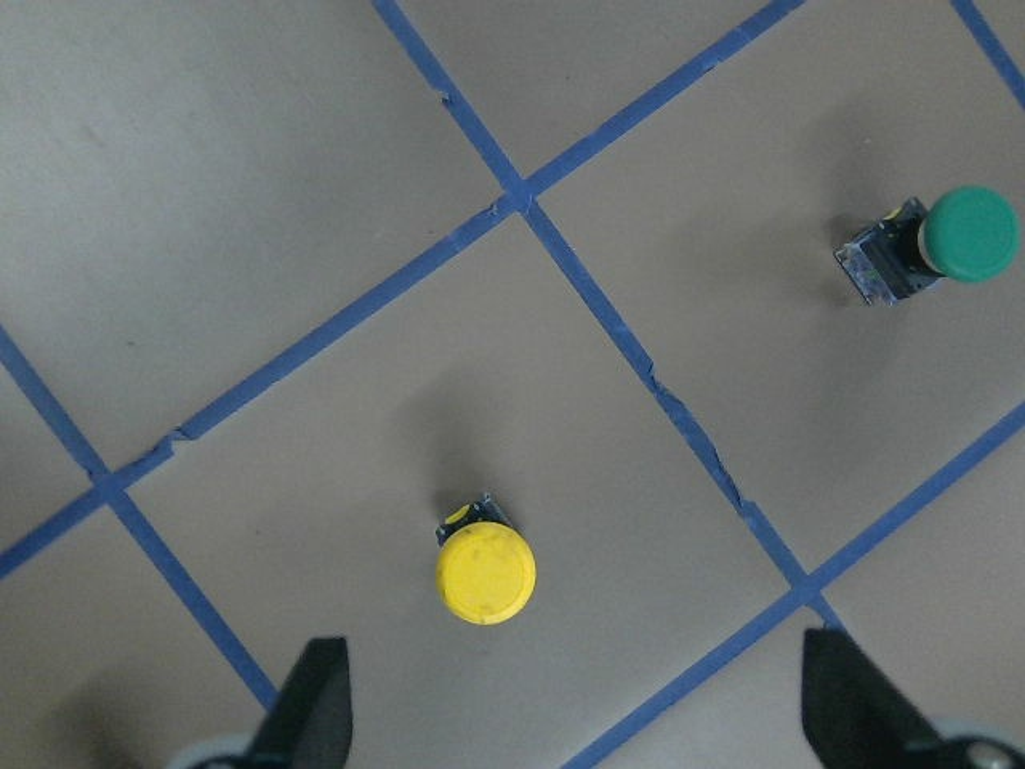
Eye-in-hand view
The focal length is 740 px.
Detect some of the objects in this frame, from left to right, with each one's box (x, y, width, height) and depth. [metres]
blue tape: [0, 325, 107, 154]; 0.349 m
blue tape: [0, 489, 104, 91]; 0.349 m
blue tape: [107, 492, 170, 218]; 0.352 m
blue tape: [112, 431, 69, 59]; 0.351 m
yellow round cap: [436, 522, 101, 103]; 0.282 m
blue tape: [806, 594, 44, 40]; 0.368 m
green round cap: [922, 186, 98, 96]; 0.293 m

